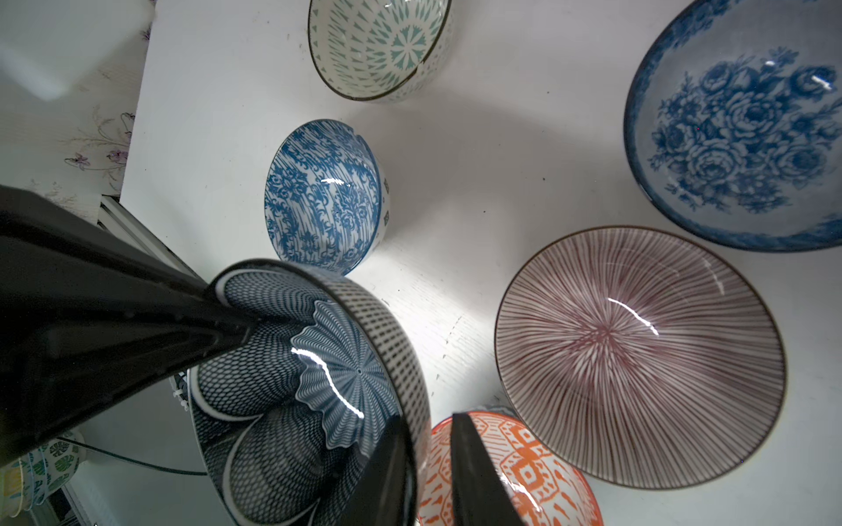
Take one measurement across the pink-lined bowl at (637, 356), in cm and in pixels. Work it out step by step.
True span ≈ 11.0 cm
Opposite edges: (578, 468), (702, 247)
Span in pixels = √((702 − 578)² + (468 − 247)²) = 253 px
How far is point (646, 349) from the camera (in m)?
0.169
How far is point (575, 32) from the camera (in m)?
0.203
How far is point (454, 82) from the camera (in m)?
0.240
